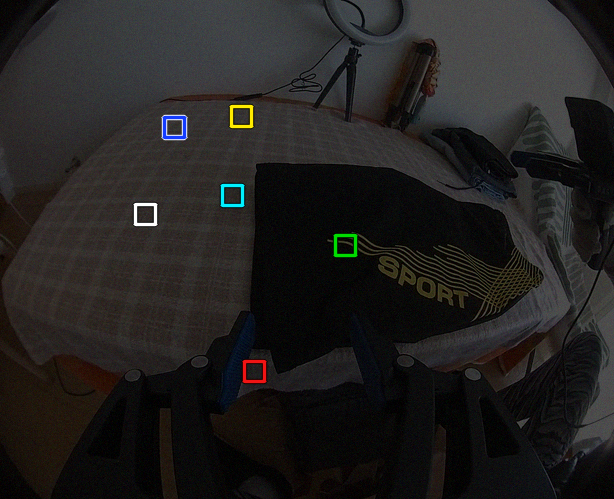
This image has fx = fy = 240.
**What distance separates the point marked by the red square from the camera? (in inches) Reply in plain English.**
About 6.1 in.

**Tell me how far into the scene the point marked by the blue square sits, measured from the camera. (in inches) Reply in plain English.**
Estimated at 13.4 in.

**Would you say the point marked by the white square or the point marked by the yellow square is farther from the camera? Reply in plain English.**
The point marked by the yellow square is more distant.

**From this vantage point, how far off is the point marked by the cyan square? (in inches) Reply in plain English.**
It's 9.7 in away.

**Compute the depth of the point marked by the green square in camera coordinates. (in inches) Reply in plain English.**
It's roughly 8.6 in from the lens.

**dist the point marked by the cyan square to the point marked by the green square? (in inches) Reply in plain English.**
Estimated: 5.2 in.

